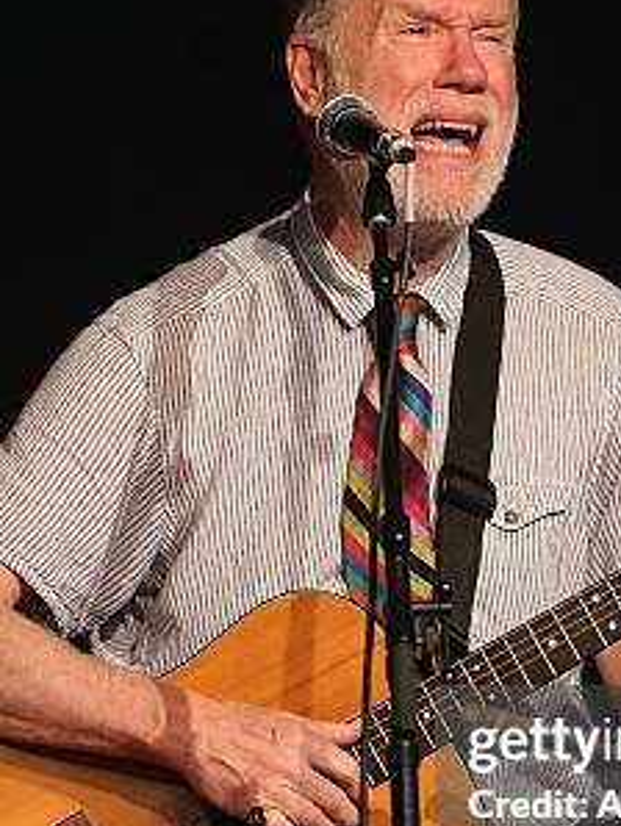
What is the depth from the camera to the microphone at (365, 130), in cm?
589.8
